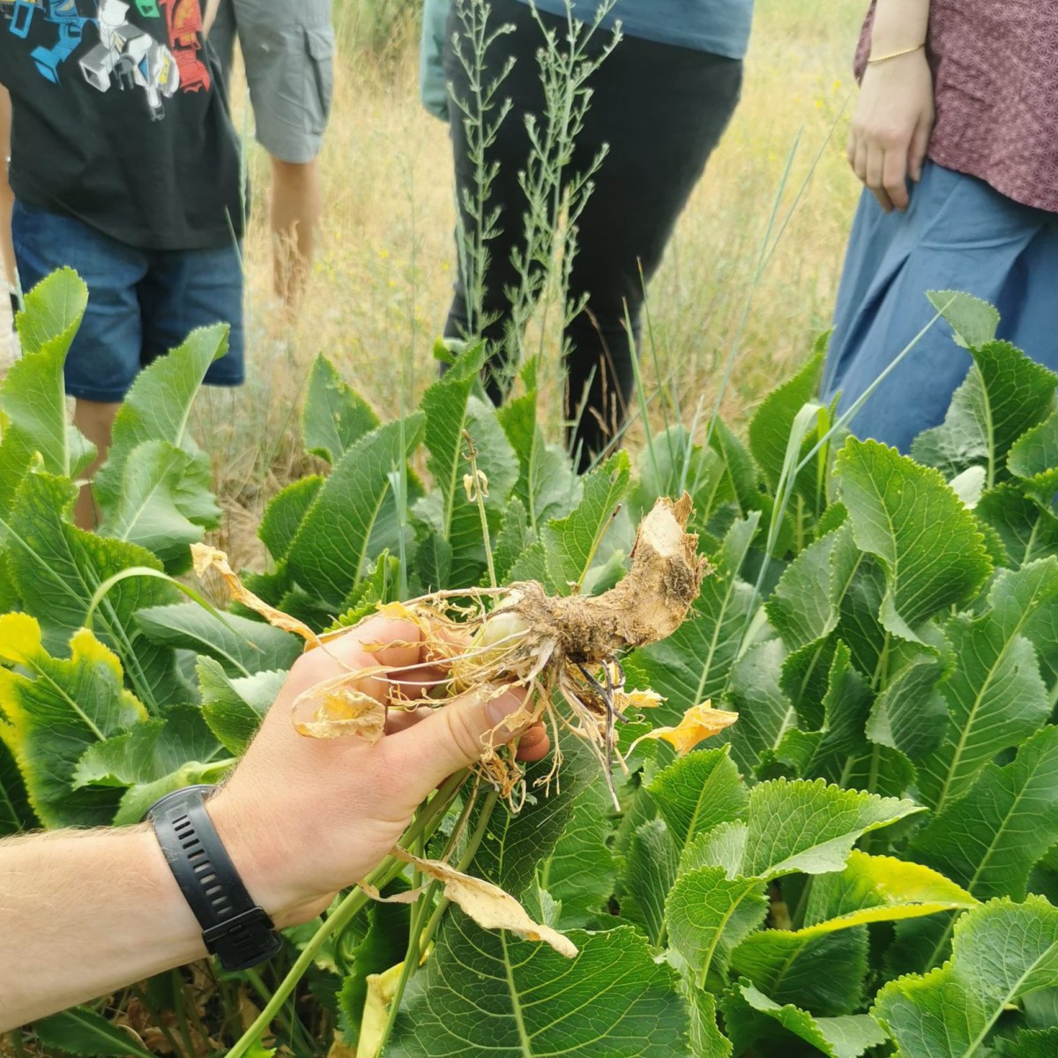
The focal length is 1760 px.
In this picture, how far from the camera is the serrated leaf @ [702, 636] (inches)? A rough figure will do. Answer in JSON. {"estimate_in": 41}
The withered yellow leaf @ [488, 903] less wide than 1.6 inches? Answer in JSON. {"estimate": true}
